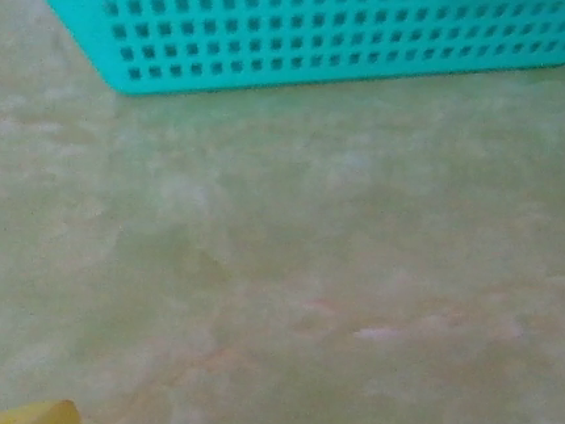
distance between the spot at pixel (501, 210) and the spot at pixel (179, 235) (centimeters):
14
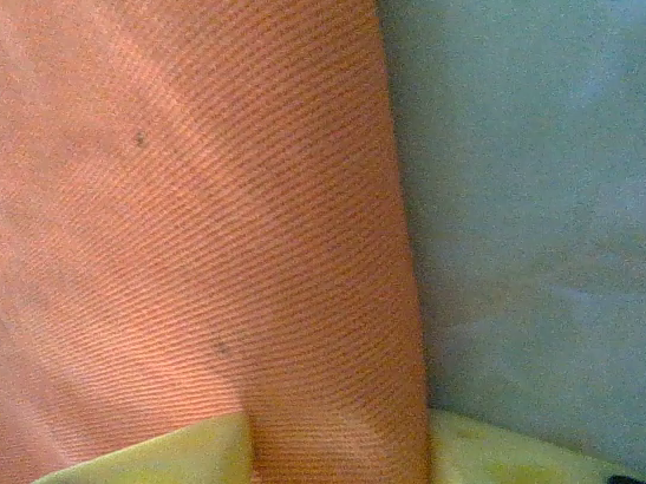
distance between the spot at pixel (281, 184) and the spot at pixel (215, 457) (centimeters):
4
